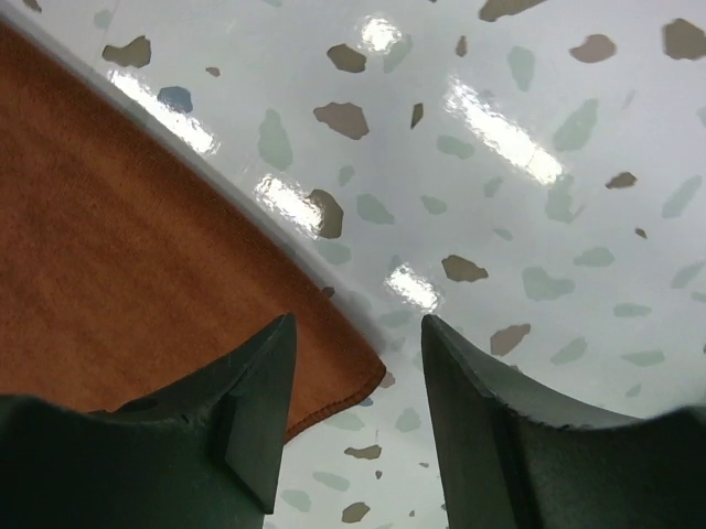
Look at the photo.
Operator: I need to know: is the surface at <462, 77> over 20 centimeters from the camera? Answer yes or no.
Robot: no
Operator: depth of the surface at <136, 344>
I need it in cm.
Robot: 20.1 centimeters or so.
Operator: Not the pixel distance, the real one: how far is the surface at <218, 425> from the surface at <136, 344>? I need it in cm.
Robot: Around 15.7 centimeters, point to point.
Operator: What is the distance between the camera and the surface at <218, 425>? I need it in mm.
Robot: Around 69 millimeters.
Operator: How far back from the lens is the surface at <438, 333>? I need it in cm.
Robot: The camera is 11.9 centimeters from the surface at <438, 333>.
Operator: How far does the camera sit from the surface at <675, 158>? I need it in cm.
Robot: Its depth is about 15.6 centimeters.
